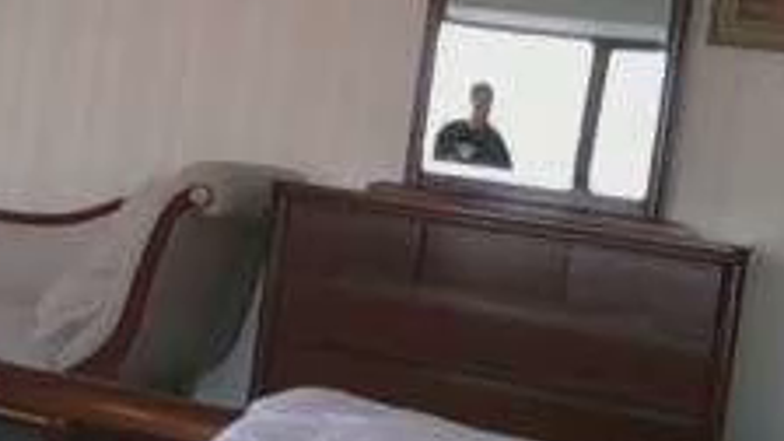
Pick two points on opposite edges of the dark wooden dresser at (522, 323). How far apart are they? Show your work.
True size ≈ 112.3 cm
Edge pixels: (267, 281), (733, 358)
Apparent size = √((733 − 267)² + (358 − 281)²) = 472 px
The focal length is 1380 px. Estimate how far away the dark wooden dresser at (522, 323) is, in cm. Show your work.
Depth = focal length × true size / apparent size = 1380 × 112.3 / 472 = 328.3 cm
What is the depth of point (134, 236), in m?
3.412
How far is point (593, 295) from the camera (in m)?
3.216
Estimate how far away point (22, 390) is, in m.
2.039
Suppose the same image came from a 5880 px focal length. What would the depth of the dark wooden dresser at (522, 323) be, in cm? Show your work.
Depth = focal length × true size / apparent size = 5880 × 112.3 / 472 = 1399.0 cm
